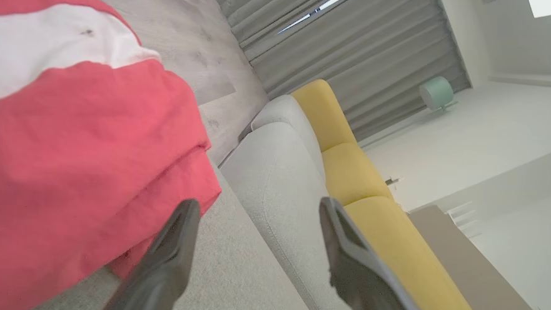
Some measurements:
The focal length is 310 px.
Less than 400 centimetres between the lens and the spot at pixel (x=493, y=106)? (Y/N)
Y
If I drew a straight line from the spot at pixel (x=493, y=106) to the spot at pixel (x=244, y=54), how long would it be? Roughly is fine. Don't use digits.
two hundred forty-six centimetres
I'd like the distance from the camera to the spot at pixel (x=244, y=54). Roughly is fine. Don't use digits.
three hundred fifty centimetres
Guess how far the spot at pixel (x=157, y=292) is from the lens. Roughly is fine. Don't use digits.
seven centimetres
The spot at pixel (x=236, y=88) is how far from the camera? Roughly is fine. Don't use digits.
two hundred thirty-eight centimetres
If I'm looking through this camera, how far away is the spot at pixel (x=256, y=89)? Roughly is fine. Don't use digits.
three hundred nine centimetres
